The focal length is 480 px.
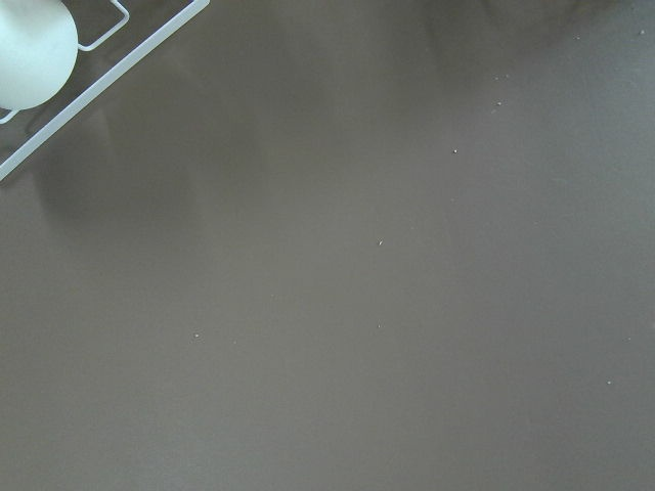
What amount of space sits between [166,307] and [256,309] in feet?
0.235

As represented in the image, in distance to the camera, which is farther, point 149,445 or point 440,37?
point 149,445

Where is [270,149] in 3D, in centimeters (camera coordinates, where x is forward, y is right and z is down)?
(36.8, -4.4, -7.6)

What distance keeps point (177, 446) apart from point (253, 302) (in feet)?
0.437

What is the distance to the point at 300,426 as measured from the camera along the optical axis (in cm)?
38.0

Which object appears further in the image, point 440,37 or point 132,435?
point 132,435

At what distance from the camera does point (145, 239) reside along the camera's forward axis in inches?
14.75

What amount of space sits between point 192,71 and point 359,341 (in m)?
0.246

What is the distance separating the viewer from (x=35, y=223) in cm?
37.6

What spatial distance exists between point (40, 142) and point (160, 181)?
3.85 inches

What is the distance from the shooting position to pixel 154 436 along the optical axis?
1.259 feet

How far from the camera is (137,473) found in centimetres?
38.6

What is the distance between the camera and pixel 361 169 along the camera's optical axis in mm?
367

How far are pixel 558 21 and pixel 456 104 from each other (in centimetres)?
9.7

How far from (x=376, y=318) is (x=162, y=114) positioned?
0.755 ft

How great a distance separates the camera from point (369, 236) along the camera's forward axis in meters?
0.370

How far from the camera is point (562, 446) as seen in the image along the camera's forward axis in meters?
0.377

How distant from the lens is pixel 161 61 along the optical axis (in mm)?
366

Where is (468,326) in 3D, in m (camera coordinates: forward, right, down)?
(0.372, 0.110, 0.061)

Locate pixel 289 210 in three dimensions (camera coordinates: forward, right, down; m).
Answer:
(0.370, -0.030, -0.030)
